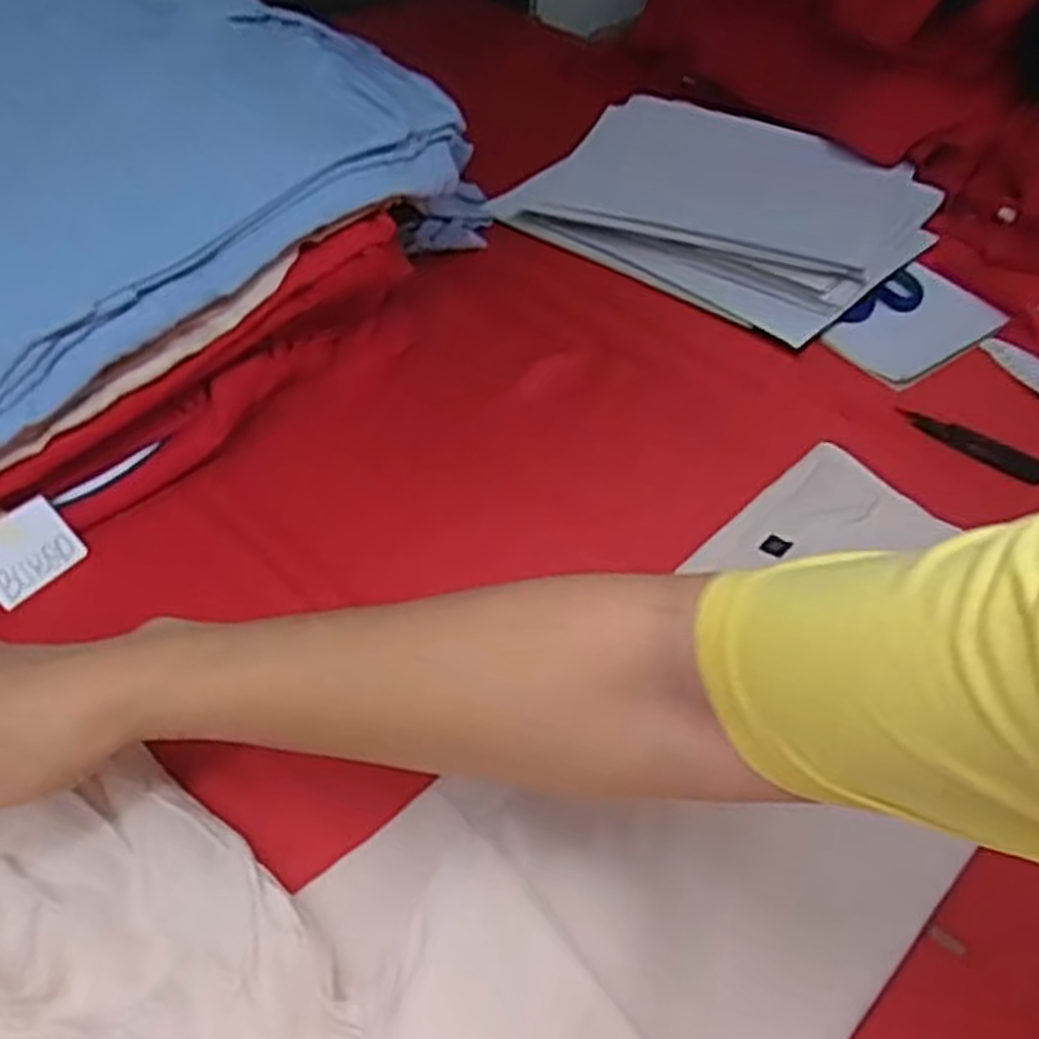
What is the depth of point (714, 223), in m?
0.743
